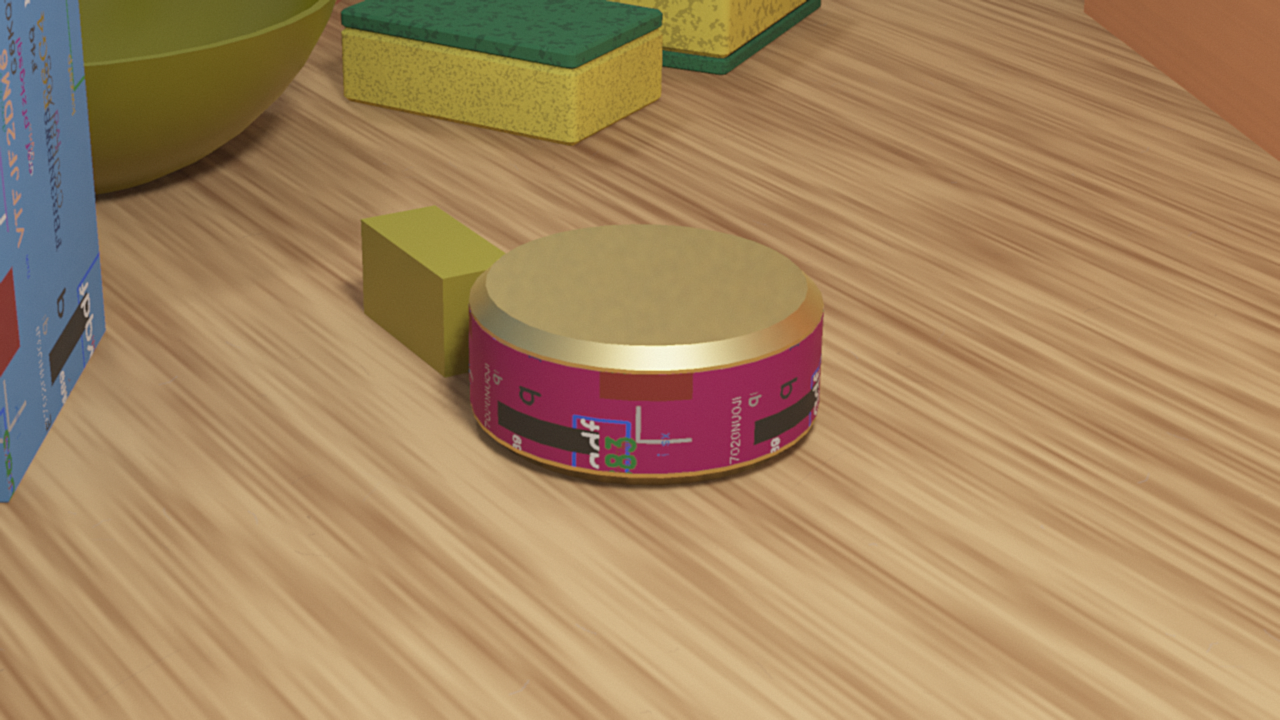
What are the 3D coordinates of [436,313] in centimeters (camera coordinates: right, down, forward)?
(-5.1, -1.2, 59.0)

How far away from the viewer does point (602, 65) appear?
76.1cm

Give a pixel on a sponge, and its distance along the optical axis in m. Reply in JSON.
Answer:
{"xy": [505, 62], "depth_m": 0.758}

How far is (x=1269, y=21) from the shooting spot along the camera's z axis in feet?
2.481

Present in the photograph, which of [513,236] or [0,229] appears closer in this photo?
[0,229]

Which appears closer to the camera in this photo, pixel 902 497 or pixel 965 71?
pixel 902 497

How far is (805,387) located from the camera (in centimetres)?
55.1

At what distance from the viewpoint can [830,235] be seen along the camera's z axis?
0.689 meters

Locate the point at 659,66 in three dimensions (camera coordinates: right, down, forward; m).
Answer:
(0.007, -0.099, 0.795)

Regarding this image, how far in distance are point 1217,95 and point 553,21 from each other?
0.745 feet

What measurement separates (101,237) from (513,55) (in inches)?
5.96

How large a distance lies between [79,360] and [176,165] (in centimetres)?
13.2

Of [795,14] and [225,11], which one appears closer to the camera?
[225,11]

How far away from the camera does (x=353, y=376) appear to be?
59.4 centimetres

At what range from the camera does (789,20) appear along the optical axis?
0.880m

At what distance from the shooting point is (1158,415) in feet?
1.903

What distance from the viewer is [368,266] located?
24.46 inches

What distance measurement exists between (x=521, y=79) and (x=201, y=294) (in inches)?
6.25
